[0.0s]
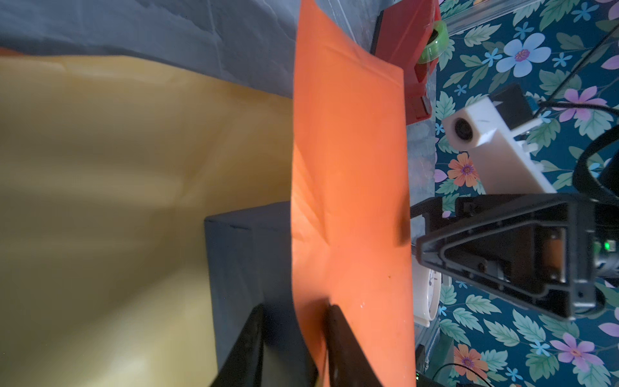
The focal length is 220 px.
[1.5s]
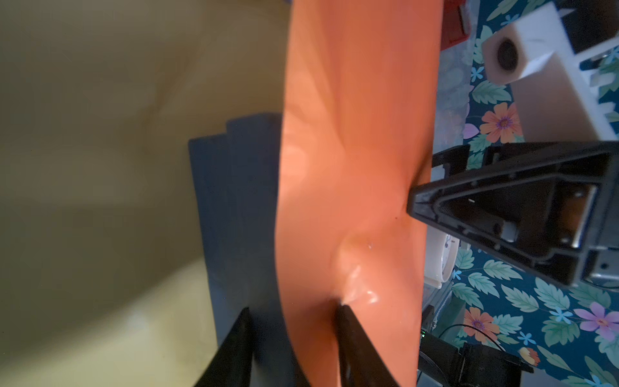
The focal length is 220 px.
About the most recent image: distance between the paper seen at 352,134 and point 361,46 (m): 0.025
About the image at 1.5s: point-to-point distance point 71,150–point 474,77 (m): 0.725
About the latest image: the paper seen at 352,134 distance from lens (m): 0.070
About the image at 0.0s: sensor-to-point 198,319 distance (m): 0.119
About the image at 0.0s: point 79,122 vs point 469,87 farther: point 469,87
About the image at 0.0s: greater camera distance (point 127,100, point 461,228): point 461,228
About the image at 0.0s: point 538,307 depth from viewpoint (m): 0.125
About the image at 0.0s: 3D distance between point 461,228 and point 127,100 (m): 0.189
